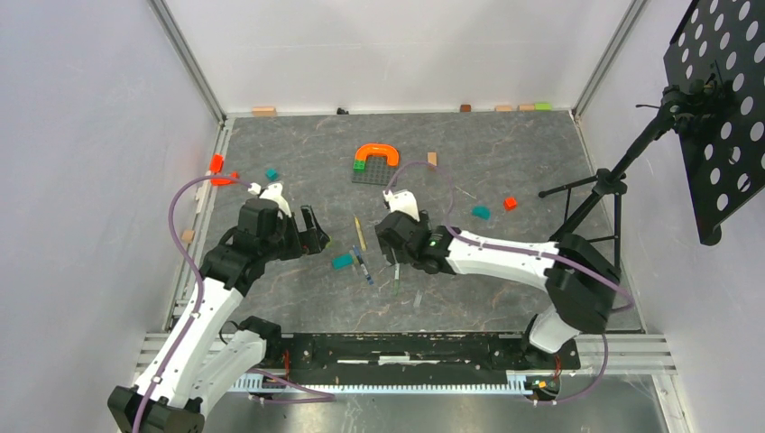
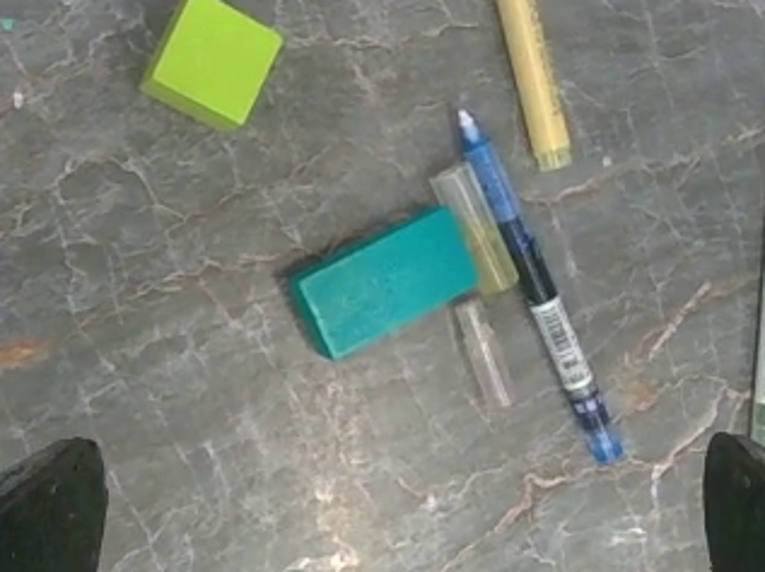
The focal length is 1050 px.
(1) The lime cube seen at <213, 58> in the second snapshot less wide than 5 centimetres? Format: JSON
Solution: {"answer": true}
